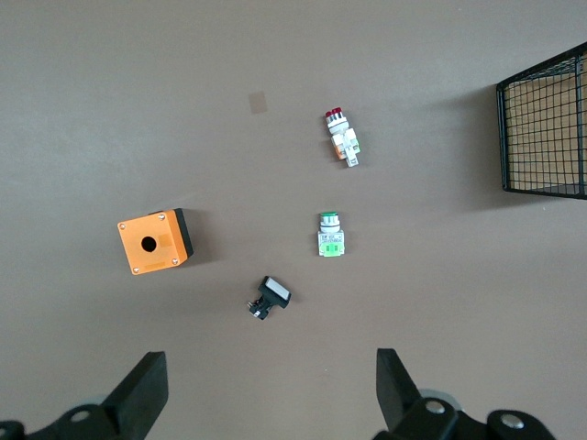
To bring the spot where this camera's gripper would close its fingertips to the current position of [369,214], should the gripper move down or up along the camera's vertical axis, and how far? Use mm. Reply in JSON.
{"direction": "up", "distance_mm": 76}

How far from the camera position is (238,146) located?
52.7 centimetres

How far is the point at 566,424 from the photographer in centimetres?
58.4

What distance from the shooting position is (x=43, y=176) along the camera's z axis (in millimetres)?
541

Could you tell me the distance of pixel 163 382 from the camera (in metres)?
0.146

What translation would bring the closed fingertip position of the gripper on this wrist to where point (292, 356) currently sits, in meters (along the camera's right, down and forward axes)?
(0.003, 0.154, 0.415)

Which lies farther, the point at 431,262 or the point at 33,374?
the point at 33,374

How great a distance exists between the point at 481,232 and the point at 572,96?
0.736 feet

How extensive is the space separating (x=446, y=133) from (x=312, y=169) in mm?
202

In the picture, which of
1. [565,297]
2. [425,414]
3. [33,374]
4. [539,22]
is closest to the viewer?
[425,414]

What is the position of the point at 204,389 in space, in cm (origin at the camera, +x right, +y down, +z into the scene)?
(-15.3, 27.7, 59.3)

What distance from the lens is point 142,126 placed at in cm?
52.6

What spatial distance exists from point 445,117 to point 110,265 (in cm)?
55.9

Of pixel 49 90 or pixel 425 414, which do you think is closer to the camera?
pixel 425 414

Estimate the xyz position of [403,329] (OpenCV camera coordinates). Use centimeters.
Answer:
(17.1, 16.9, 56.7)

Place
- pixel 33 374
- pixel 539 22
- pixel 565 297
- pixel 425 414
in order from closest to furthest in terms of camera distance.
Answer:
1. pixel 425 414
2. pixel 539 22
3. pixel 565 297
4. pixel 33 374

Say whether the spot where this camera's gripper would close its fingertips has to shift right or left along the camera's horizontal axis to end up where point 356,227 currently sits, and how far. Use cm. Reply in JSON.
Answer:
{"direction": "right", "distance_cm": 10.2}

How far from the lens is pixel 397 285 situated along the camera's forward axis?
555 mm

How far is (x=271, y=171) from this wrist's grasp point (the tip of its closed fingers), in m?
0.395

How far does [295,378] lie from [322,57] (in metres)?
0.501

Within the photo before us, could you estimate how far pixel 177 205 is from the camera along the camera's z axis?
54.4 centimetres

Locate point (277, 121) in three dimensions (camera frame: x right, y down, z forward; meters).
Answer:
(-0.028, -0.150, 0.520)

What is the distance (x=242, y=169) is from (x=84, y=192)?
24.8 centimetres

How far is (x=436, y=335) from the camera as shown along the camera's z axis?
0.567 m

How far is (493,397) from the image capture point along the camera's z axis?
0.581m

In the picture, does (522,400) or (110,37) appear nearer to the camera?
(110,37)

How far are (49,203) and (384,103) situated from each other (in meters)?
0.533
